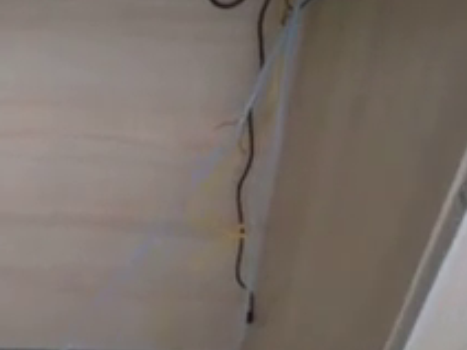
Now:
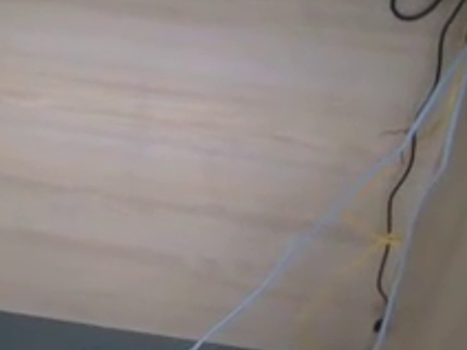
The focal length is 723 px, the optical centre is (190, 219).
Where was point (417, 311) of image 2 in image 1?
[273, 303]
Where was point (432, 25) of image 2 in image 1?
[250, 11]
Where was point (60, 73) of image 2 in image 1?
out of view
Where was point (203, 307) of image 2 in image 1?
[74, 316]
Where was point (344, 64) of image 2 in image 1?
[170, 59]
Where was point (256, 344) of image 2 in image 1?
[134, 348]
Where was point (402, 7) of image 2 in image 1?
out of view
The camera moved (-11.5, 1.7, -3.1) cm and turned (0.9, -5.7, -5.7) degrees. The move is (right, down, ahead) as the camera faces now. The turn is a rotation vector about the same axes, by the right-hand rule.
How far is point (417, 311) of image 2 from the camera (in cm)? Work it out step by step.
Match in image 1: (273, 303)
Lens distortion: small
Corrected for the turn = (273, 303) rotated by (-0.9, 5.7, 5.7) degrees = (338, 328)
Shift in x = 338 − 417 = -79 px
Pixels from centre = 338 − 190 = 148 px
Depth = (focal length × move right − pixels from centre × move ahead) ÷ shift = (723 × (-11.5) − 148 × (-3.1)) ÷ (-79) = (-8314.5 − (-458.8)) ÷ (-79) = -7855.7 ÷ (-79) = 99.4 cm
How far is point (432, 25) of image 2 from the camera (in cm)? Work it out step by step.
Match in image 1: (250, 11)
Lens distortion: small
Corrected for the turn = (250, 11) rotated by (-0.9, 5.7, 5.7) degrees = (343, 31)
Shift in x = 343 − 432 = -89 px
Pixels from centre = 343 − 190 = 153 px
Depth = (focal length × move right − pixels from centre × move ahead) ÷ shift = (723 × (-11.5) − 153 × (-3.1)) ÷ (-89) = (-8314.5 − (-474.3)) ÷ (-89) = -7840.2 ÷ (-89) = 88.1 cm
